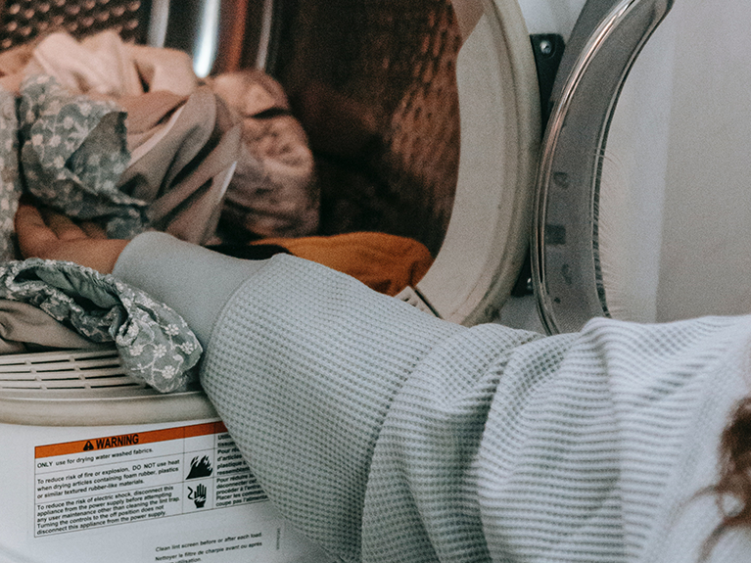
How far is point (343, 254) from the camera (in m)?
1.039
